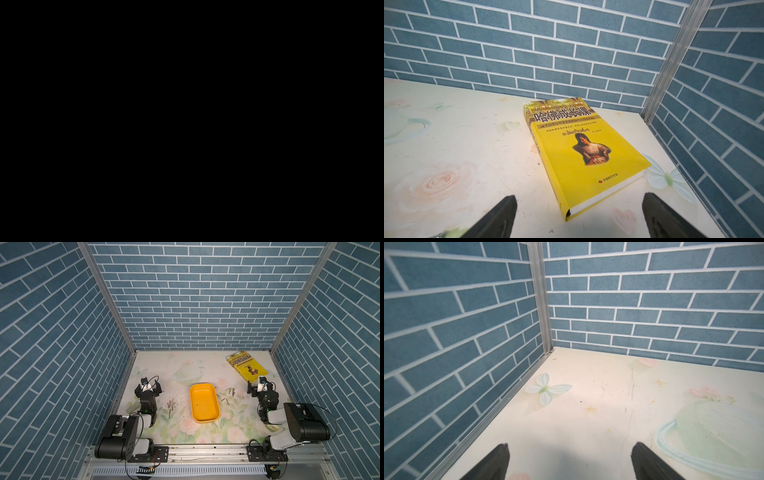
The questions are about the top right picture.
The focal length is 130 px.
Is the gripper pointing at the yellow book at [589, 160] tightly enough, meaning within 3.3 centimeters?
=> No
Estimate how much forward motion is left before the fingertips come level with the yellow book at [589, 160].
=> 11.7 centimeters
